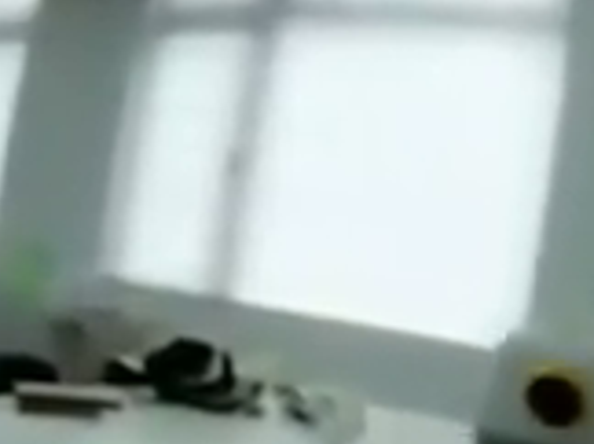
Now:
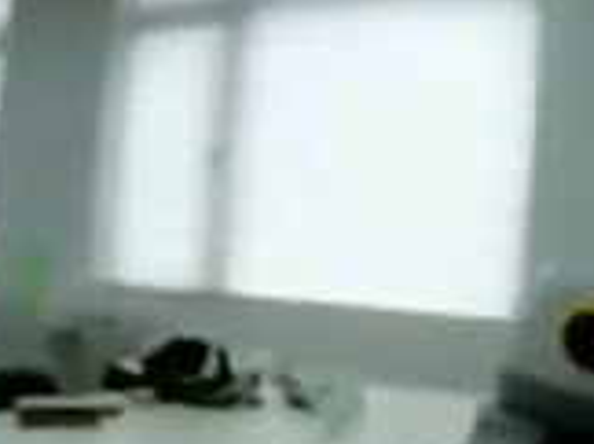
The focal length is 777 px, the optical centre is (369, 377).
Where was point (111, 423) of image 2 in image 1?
[110, 417]
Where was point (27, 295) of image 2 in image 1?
[31, 283]
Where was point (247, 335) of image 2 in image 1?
[252, 343]
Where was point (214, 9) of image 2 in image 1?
[244, 17]
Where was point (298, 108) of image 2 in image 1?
[320, 122]
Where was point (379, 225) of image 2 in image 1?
[390, 246]
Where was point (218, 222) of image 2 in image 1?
[230, 228]
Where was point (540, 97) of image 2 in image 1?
[562, 132]
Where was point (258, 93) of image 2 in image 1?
[281, 105]
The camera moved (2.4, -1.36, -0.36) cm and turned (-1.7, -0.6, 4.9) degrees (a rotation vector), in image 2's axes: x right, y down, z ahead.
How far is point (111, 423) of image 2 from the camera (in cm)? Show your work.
In image 1: (110, 417)
Lens distortion: too large to triangulate
Estimated depth ≈ 146.6 cm
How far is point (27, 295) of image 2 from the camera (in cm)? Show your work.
In image 1: (31, 283)
Lens distortion: too large to triangulate
Estimated depth ≈ 301.4 cm
